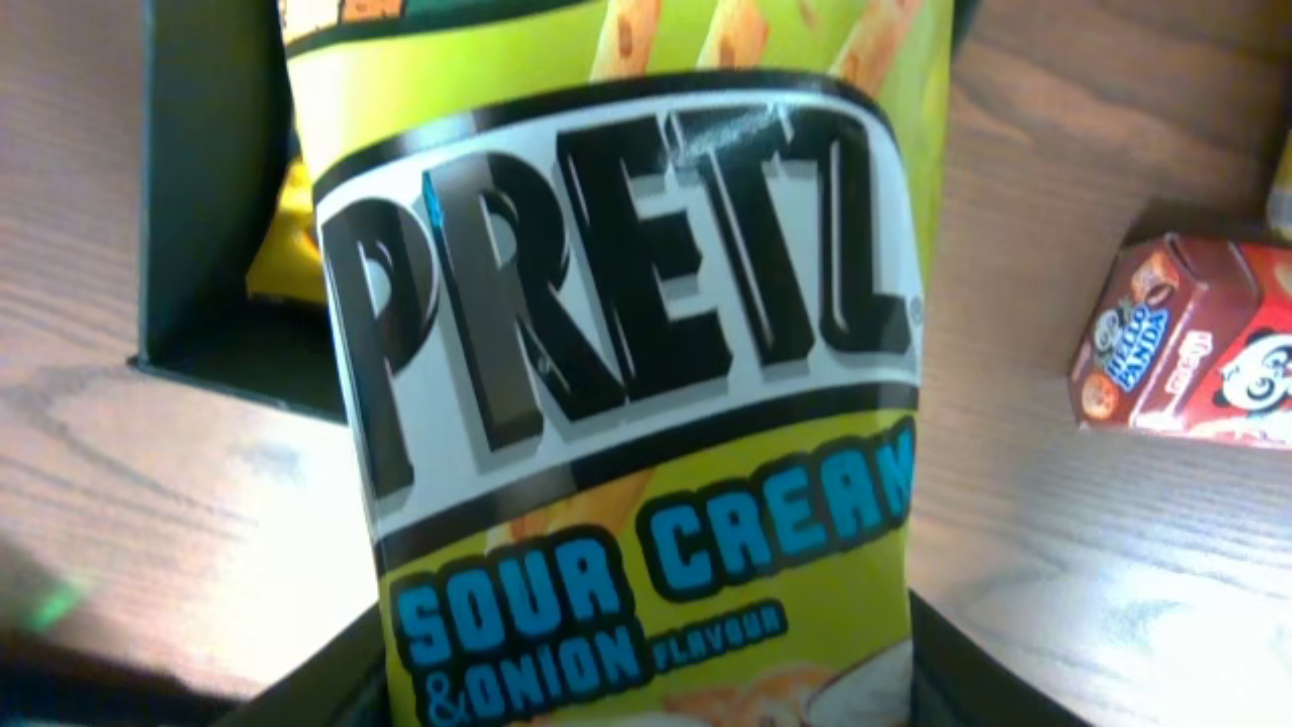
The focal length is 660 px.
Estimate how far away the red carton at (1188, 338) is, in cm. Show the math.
Physical size ~ 7.3 cm
Edges: (1178, 435), (1199, 239)
Apparent size = sqrt((1199 - 1178)**2 + (435 - 239)**2) = 197 px
Depth = focal length * physical size / apparent size = 660 * 7.3 / 197 = 24.5 cm
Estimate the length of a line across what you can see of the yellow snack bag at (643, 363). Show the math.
Physical size ~ 5.9 cm
Edges: (340, 363), (921, 363)
Apparent size = 921 - 340 = 581 px
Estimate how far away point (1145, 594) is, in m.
0.330
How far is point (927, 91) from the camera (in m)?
0.071
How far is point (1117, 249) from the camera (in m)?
0.260
